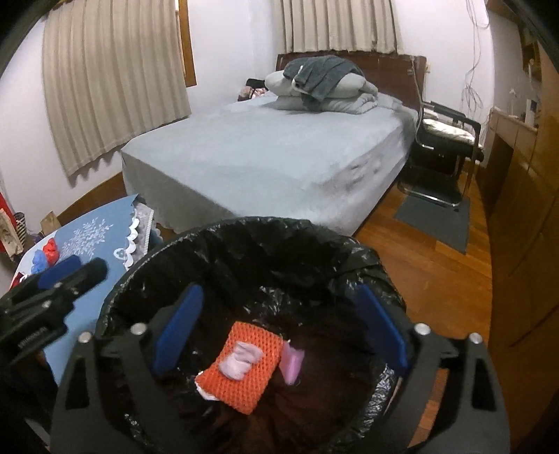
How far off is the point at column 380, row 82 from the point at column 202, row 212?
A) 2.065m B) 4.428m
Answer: A
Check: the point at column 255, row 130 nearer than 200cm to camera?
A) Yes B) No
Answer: A
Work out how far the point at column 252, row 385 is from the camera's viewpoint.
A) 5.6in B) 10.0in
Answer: B
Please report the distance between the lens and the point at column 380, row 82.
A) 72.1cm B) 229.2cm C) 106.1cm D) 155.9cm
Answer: D
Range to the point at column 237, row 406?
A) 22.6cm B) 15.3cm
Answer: A
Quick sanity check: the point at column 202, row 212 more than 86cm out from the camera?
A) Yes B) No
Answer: B
